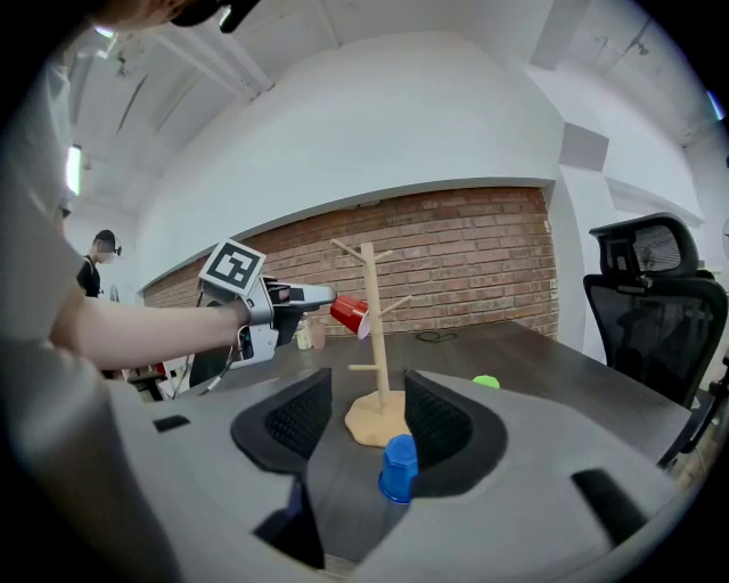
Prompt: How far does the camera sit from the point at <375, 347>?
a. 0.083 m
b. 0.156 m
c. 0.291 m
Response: c.

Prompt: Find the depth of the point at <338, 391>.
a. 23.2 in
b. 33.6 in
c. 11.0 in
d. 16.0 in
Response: d.

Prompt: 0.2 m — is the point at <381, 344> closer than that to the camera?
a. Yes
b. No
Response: b.

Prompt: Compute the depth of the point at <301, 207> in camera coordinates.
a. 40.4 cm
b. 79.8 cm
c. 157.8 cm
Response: b.

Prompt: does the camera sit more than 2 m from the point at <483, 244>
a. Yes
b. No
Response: b.

